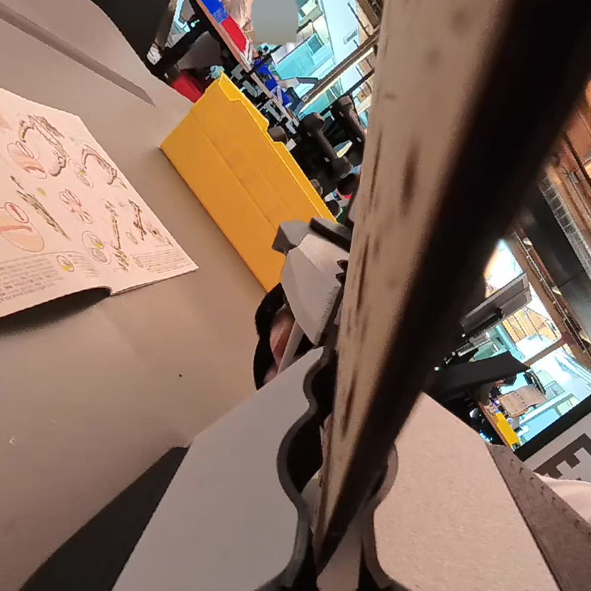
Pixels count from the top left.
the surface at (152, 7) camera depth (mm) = 1212
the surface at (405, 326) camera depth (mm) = 50
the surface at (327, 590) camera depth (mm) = 269
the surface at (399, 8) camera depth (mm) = 79
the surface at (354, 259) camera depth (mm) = 111
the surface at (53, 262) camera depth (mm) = 243
